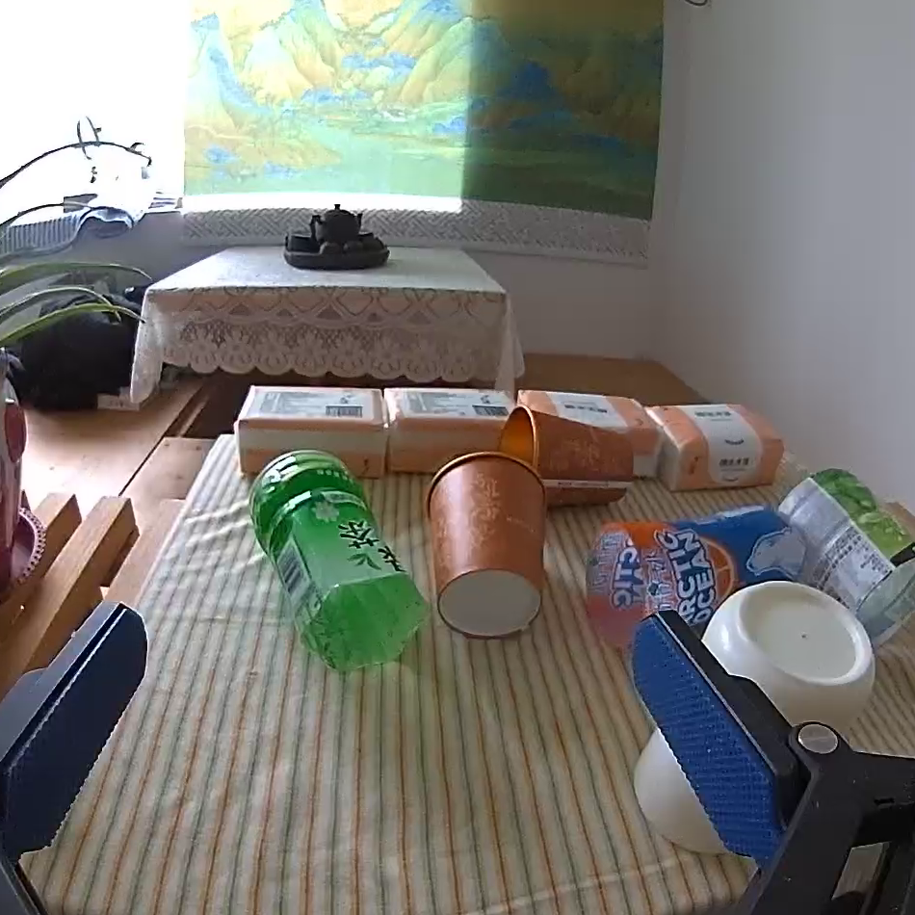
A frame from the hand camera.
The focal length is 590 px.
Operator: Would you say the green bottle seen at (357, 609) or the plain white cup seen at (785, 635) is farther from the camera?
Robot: The green bottle
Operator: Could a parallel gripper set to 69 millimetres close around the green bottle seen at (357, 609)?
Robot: Yep
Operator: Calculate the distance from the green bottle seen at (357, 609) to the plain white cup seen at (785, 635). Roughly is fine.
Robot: 18 centimetres
